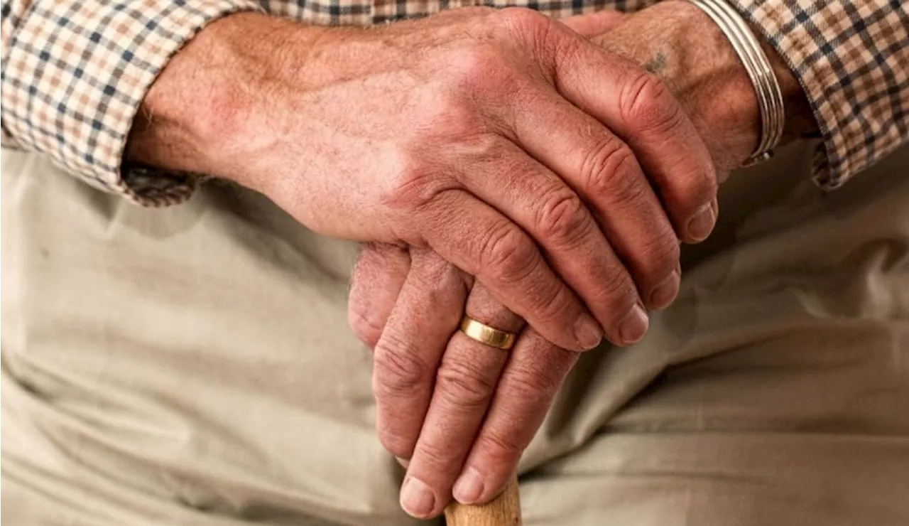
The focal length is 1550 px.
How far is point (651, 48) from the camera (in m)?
0.584
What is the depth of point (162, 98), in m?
0.599
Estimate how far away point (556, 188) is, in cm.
54.1
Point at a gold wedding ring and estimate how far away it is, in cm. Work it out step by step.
Location: (487, 334)
Endpoints: (461, 323), (513, 344)
Size in the image = √((513 - 461)² + (344 - 323)²) = 56 px
Physical size ≈ 2.1 cm
Distance from the camera = focal length × physical size / size in the image = 1550 × 2.1 / 56 = 58.1 cm
